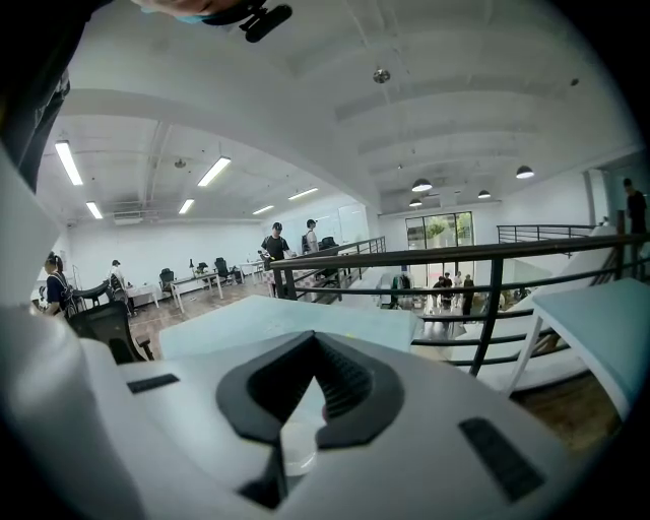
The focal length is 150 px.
the spot at pixel (425, 171) vs the spot at pixel (399, 211) farther: the spot at pixel (399, 211)
range the spot at pixel (192, 346) to the spot at pixel (425, 171): 21.1 ft
point-to-point distance the spot at pixel (444, 301)–the spot at pixel (445, 188): 12.7 ft
sensor-to-spot at pixel (260, 214) distance: 18.7 ft
measured depth of the spot at pixel (192, 346): 1.7 ft
